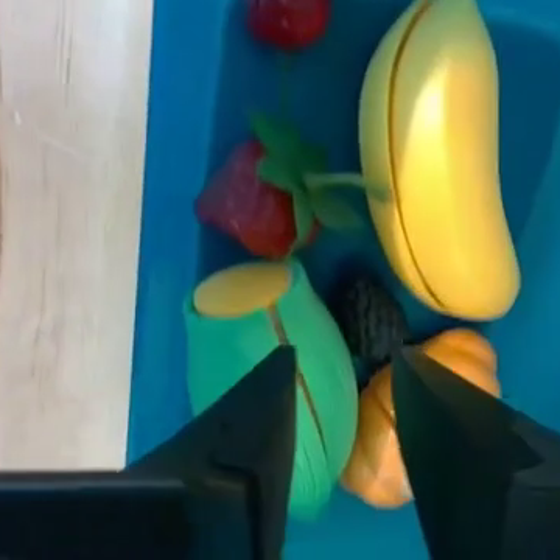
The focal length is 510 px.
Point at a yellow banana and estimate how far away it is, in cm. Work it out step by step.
Position in the image: (430, 87)
Edge pixels: (362, 170), (497, 155)
Apparent size = √((497 - 362)² + (170 - 155)²) = 136 px
Real size ≈ 3.5 cm
Distance from the camera = focal length · real size / apparent size = 510 · 3.5 / 136 = 13.1 cm
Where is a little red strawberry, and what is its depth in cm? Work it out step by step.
Position in the image: (294, 25)
Edge pixels: (249, 25), (325, 25)
Apparent size = 325 - 249 = 76 px
Real size ≈ 1.9 cm
Distance from the camera = focal length · real size / apparent size = 510 · 1.9 / 76 = 12.8 cm
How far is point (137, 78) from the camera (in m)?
0.14
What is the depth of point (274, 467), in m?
0.07
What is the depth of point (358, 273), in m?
0.17
